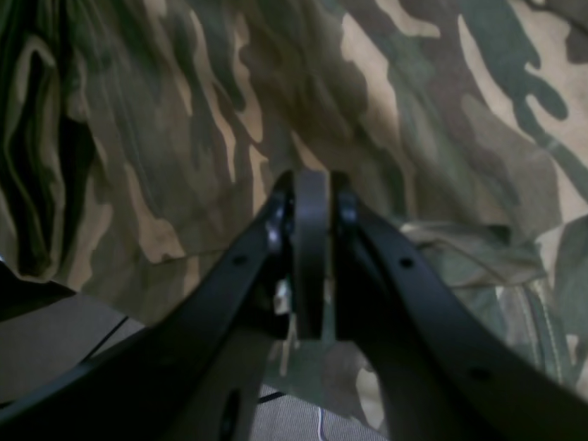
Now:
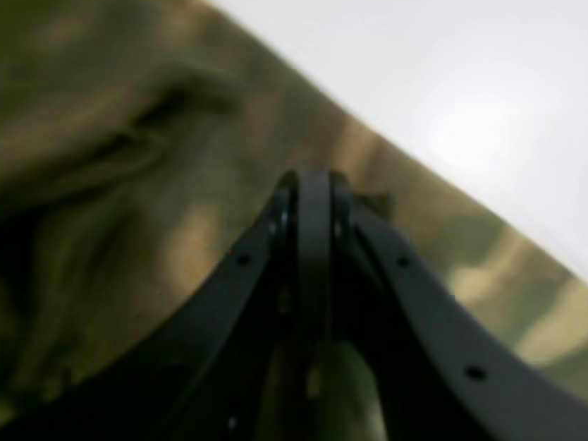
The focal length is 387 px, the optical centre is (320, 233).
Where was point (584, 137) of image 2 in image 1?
out of view
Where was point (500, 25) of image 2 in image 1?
out of view
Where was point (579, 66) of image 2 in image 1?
out of view
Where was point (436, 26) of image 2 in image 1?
out of view
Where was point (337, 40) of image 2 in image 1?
out of view
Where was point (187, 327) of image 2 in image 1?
on the gripper
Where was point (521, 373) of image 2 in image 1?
on the gripper
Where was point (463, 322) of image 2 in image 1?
on the gripper
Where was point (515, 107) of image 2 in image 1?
out of view
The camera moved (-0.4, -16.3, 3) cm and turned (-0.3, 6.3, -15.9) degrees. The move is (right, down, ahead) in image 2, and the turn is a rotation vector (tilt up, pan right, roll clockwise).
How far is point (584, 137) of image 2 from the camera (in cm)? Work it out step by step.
Match in image 1: out of view, so can't triangulate
Depth ≈ 10.5 cm
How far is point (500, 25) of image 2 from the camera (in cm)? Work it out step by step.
Match in image 1: out of view, so can't triangulate
Depth ≈ 10.7 cm
